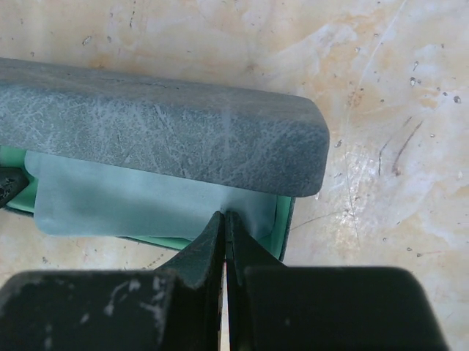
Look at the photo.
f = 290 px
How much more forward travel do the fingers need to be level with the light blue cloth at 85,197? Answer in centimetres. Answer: about 1.2 centimetres
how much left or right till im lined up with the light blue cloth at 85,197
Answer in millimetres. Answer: left by 78 millimetres
